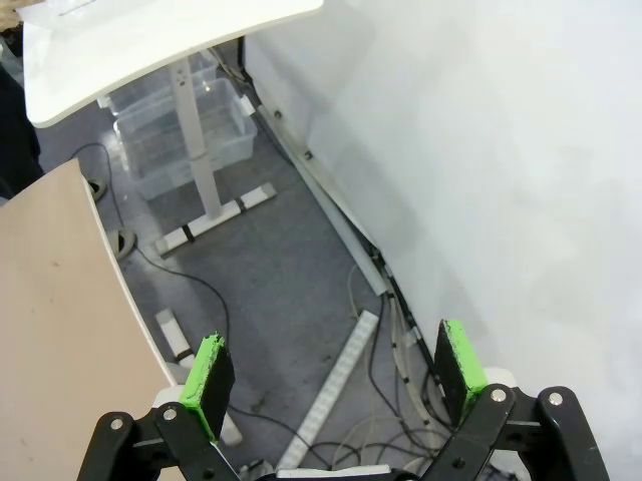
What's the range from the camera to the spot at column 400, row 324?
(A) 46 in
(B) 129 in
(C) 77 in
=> A
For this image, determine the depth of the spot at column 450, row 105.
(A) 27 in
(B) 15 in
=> A
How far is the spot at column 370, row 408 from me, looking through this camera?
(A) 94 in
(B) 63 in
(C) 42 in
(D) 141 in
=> C
